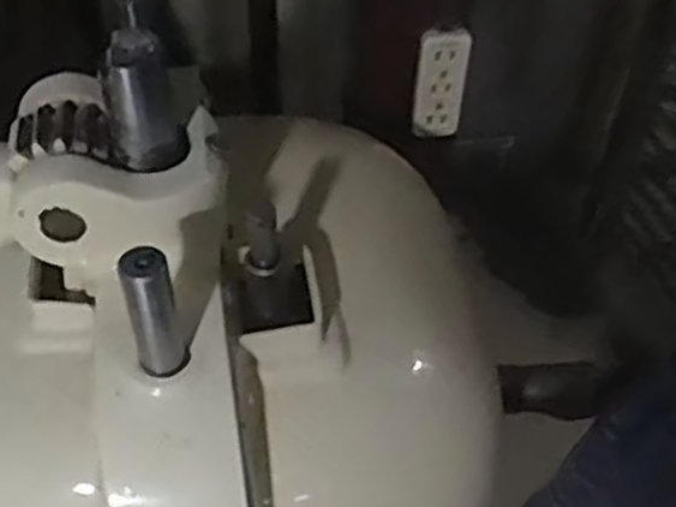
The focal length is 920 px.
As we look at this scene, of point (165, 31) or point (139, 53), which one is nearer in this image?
point (139, 53)

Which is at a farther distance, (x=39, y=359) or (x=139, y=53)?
(x=39, y=359)

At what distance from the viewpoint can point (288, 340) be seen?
522 mm

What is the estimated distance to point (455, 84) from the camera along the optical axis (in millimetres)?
829

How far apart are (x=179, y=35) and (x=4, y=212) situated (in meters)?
1.219

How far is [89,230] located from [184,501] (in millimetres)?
174

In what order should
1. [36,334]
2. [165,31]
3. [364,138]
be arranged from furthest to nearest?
[165,31] → [364,138] → [36,334]

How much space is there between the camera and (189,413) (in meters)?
0.514

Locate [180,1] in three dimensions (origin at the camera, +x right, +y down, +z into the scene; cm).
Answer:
(-30.5, -48.6, 177.1)

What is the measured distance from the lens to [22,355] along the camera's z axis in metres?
0.544

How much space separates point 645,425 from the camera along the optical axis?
32.1cm

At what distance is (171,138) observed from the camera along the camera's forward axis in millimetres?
528

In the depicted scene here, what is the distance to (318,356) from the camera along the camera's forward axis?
53.0 cm

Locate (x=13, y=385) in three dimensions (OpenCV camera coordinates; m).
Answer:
(-0.199, 0.081, 0.546)

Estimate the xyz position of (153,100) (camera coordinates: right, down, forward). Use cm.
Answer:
(-10.5, -8.6, 51.4)

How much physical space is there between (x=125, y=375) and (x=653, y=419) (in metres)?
0.272

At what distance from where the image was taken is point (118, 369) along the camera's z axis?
1.569ft

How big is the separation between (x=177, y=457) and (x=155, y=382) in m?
0.071

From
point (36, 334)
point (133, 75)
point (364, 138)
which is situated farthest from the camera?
point (364, 138)

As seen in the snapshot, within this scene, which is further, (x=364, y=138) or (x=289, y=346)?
(x=364, y=138)

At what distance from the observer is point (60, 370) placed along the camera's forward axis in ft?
1.771

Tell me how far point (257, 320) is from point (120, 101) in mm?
157

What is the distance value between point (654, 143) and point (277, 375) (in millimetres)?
1629
